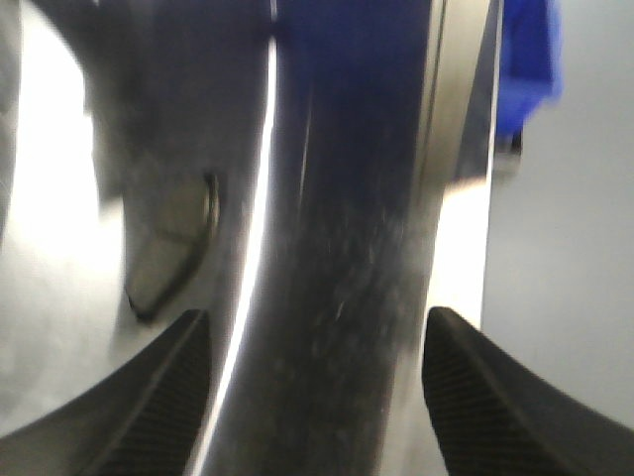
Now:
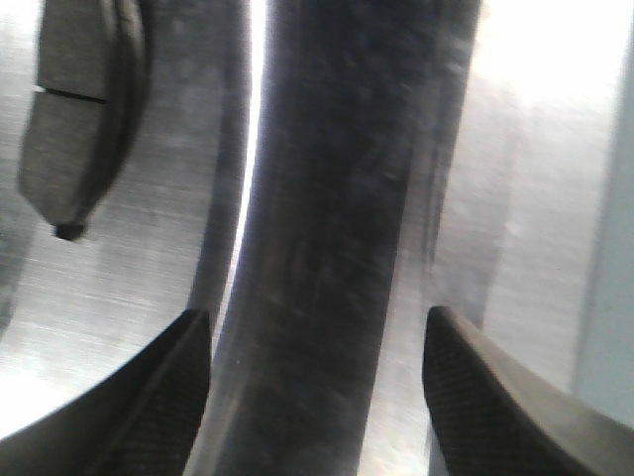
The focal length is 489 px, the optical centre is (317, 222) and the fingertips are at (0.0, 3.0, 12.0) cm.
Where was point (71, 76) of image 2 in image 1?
[179, 228]
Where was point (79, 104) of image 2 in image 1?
[176, 243]
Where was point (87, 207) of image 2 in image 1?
[163, 302]
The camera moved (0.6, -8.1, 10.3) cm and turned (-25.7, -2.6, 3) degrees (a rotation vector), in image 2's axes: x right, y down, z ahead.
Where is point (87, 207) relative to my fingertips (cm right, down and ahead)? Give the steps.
In image 1: (163, 302)
Lens distortion: small
Without the rotation = (163, 302) rotated by (25.7, 2.6, -3) degrees = (182, 86)
Shift in y = 86 − 207 = -121 px
Pixels from centre = 86 − 222 = -136 px
Depth = (focal length × move down − pixels from centre × move ahead) ÷ shift = (489 × (-8.1) − (-136) × 10.3) ÷ (-121) = (-3960.9 − (-1400.8)) ÷ (-121) = -2560.1 ÷ (-121) = 21.2 cm
Right of the camera = (x − centre x) × depth ÷ focal length = (87 − 317) × 21.2 ÷ 489 = -10.0 cm
Down from the camera = (y − centre y) × depth ÷ focal length = (207 − 222) × 21.2 ÷ 489 = -0.7 cm
Offset = (right, down, depth) − fingertips = (-10.0, -0.7, 21.2) − (0.0, 3.0, 12.0) = (-10.0, -3.7, 9.2) cm
Between the fingers? no
